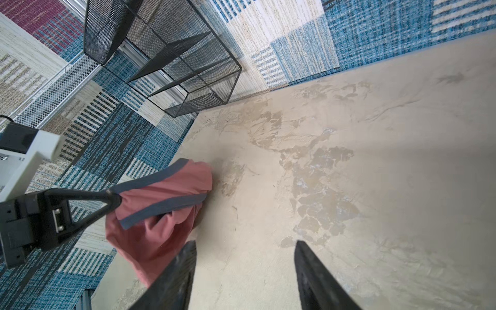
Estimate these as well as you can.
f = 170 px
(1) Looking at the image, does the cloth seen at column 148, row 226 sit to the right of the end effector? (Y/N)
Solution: N
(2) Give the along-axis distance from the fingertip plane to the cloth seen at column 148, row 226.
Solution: 159 mm
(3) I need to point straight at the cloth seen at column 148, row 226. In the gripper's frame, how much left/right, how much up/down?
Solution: 166 mm to the left / 159 mm down
